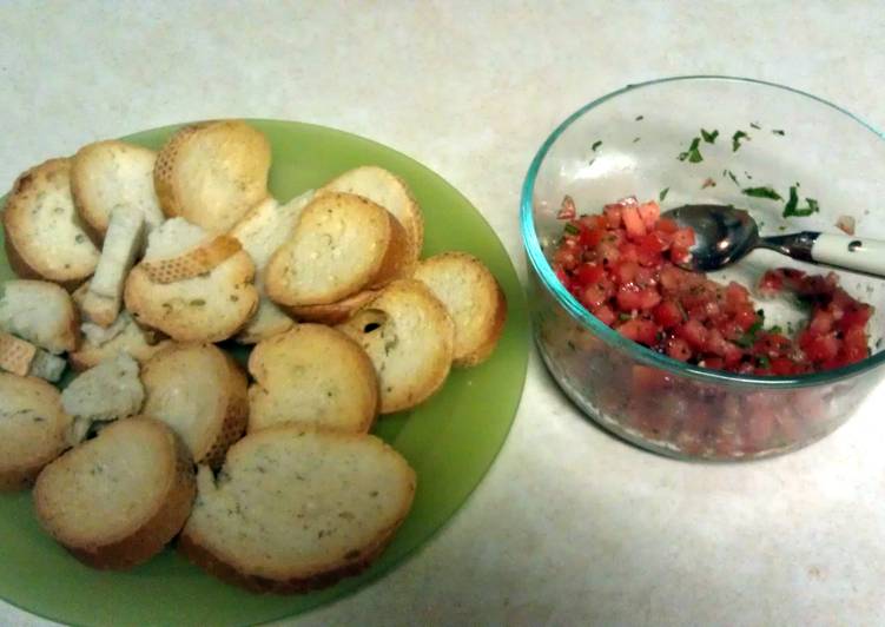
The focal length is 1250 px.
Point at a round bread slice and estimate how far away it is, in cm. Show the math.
Position in the image: (298, 508)
Edges: (178, 543), (414, 477)
Size in the image = sqrt((414 - 178)^2 + (543 - 477)^2) = 245 px
Real size: about 9.2 cm
Distance = focal length * real size / size in the image = 1250 * 9.2 / 245 = 46.9 cm
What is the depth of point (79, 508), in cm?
46.5
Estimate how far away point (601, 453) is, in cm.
50.7
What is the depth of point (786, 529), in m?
0.487
